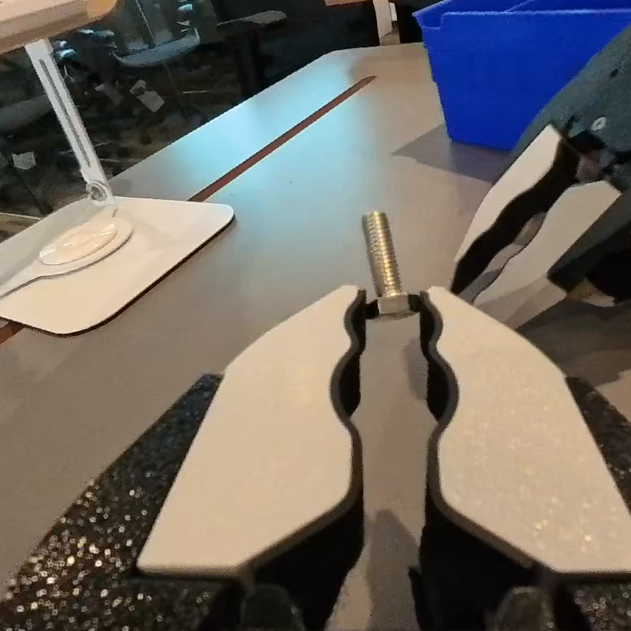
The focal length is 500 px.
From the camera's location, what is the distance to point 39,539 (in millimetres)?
231

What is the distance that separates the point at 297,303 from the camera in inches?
12.31

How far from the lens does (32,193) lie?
2951 mm

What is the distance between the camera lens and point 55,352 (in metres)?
0.35

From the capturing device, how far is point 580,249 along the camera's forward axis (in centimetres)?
17.7

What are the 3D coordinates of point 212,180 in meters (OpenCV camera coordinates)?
(-0.094, -0.131, 0.515)

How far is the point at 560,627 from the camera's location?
0.189 feet

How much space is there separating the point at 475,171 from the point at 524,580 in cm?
37.0

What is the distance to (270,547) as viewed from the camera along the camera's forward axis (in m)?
0.07

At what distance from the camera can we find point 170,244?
16.53 inches

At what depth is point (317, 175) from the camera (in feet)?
1.51

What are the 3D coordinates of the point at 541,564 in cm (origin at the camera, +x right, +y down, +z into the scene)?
(2.9, 3.2, 5.9)

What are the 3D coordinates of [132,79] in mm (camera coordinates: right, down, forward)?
(-1093, -1470, 3408)
